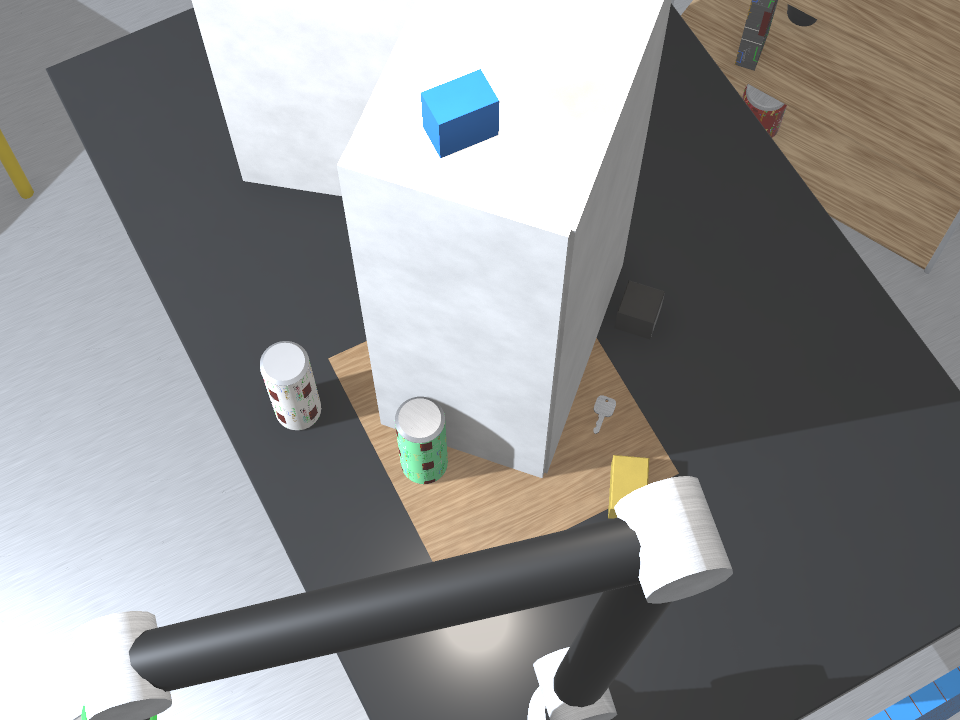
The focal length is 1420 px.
sensor-to-key at (603, 410) distance (m): 1.64
camera-to-block at (460, 113) distance (m): 1.10
the key at (603, 410)–the block at (460, 113) distance (m): 0.61
nearest pick (point (335, 64), point (865, 157)): point (335, 64)
